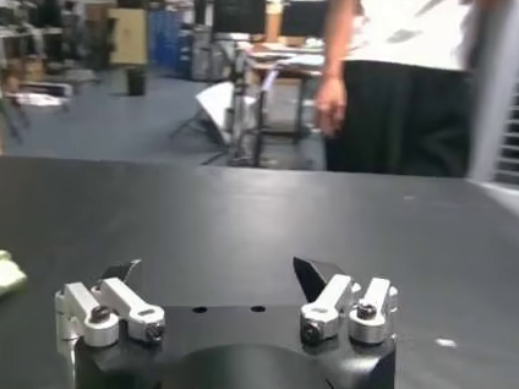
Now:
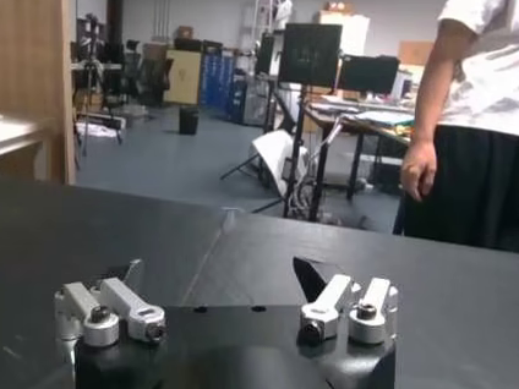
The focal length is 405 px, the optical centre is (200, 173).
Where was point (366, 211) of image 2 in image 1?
[310, 154]
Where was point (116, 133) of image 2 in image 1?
[62, 101]
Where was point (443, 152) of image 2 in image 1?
[349, 87]
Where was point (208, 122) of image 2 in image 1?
[158, 81]
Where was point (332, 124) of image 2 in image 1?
[267, 71]
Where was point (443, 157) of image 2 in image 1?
[350, 91]
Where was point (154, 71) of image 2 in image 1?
[97, 32]
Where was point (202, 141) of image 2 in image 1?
[152, 101]
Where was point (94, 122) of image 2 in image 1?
[37, 91]
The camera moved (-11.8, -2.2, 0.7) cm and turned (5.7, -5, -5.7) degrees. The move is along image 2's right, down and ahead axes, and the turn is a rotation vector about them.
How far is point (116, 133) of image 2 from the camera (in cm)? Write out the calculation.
Match in image 1: (62, 101)
Lens distortion: small
Without the rotation = (62, 101) rotated by (-5.7, 5, 5.7) degrees = (107, 132)
Shift in x = 107 - 116 = -9 px, too small to triangulate
Estimated depth: about 468.8 cm
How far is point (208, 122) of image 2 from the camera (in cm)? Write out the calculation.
Match in image 1: (158, 81)
Lens distortion: small
Without the rotation = (158, 81) rotated by (-5.7, 5, 5.7) degrees = (201, 121)
Shift in x = 201 - 208 = -7 px, too small to triangulate
Estimated depth: about 636.4 cm
